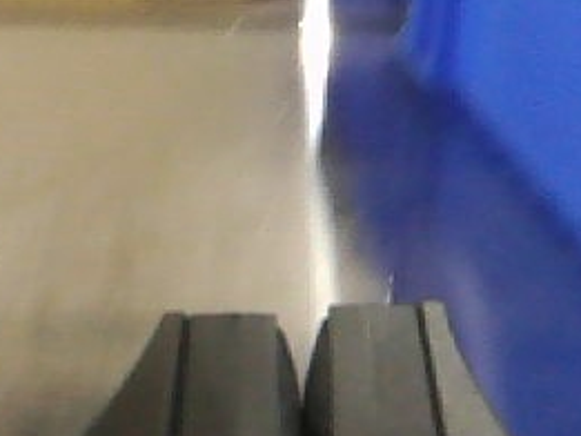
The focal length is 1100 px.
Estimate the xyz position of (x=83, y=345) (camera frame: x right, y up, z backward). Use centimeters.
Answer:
(-5.3, -3.2, -28.5)

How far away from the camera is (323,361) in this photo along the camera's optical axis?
102 mm

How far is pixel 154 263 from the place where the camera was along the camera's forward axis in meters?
0.323

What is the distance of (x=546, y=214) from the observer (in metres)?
0.360

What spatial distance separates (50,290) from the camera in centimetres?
30.7

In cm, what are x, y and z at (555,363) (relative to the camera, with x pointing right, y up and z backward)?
(6.8, -3.7, -28.9)

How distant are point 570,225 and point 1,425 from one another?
0.181 m

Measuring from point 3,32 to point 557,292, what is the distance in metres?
0.279

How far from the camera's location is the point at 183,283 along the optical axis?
12.34 inches

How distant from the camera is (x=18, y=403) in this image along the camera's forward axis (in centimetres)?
26.3

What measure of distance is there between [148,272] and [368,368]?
0.730 ft

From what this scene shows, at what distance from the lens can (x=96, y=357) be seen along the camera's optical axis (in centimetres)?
28.1

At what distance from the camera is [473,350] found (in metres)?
0.292

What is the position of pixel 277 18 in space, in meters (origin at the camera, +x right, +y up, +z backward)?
(-0.006, 0.095, -0.516)

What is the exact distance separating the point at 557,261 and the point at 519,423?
0.080 m

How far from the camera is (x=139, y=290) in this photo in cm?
31.0
